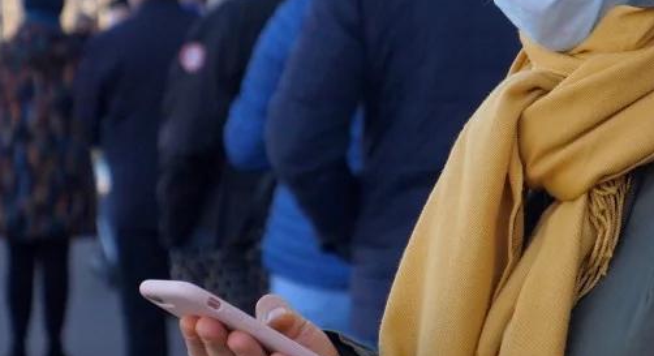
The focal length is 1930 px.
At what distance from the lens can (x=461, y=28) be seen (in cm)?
382

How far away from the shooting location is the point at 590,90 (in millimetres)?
1720

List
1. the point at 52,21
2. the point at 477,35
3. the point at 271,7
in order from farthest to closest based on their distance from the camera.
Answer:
the point at 52,21 → the point at 271,7 → the point at 477,35

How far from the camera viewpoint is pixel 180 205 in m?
5.72

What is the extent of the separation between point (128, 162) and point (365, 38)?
3.33 metres

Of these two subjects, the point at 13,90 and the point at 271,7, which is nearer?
the point at 271,7

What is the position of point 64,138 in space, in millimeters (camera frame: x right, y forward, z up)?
(-1144, 8500, 171)

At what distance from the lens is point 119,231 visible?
22.8 ft

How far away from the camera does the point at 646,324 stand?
5.30 feet

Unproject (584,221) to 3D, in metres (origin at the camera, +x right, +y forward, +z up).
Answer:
(0.23, 1.71, -0.04)

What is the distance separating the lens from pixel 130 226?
22.7 feet

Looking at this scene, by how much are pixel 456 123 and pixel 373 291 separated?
0.39 metres

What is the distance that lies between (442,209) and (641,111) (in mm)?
308

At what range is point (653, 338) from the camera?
63.2 inches

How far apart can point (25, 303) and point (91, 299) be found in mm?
3151

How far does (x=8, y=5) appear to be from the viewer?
62586 millimetres

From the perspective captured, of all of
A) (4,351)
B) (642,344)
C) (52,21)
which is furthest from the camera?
(4,351)

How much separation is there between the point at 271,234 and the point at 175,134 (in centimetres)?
112

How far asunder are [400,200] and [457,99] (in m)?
0.24

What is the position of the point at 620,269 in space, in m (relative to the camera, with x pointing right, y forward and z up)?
(0.26, 1.68, -0.08)

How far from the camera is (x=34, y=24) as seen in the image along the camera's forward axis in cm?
848

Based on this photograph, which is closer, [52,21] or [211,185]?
[211,185]

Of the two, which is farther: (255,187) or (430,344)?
(255,187)
